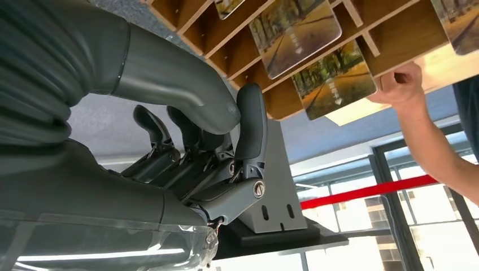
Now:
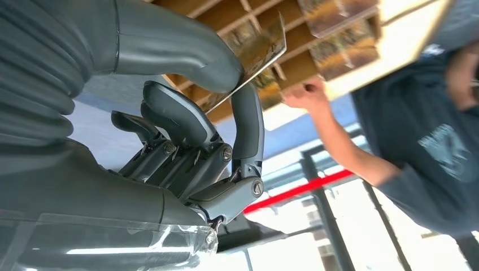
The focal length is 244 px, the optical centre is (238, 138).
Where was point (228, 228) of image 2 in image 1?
[284, 226]
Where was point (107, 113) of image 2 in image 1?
hidden
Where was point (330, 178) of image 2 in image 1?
[409, 182]
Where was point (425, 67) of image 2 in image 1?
out of view
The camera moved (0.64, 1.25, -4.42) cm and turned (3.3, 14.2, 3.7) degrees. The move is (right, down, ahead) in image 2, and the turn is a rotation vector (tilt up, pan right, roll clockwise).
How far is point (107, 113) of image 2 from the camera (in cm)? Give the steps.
In image 1: hidden, so can't triangulate
Estimated depth ≈ 158.0 cm
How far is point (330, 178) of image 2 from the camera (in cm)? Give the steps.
In image 1: (409, 182)
Lens distortion: small
With the camera's turn undone = (409, 182) rotated by (-3.3, -14.2, -3.7) degrees = (334, 182)
Shift in x = 334 - 330 = 4 px, too small to triangulate
Estimated depth ≈ 117.2 cm
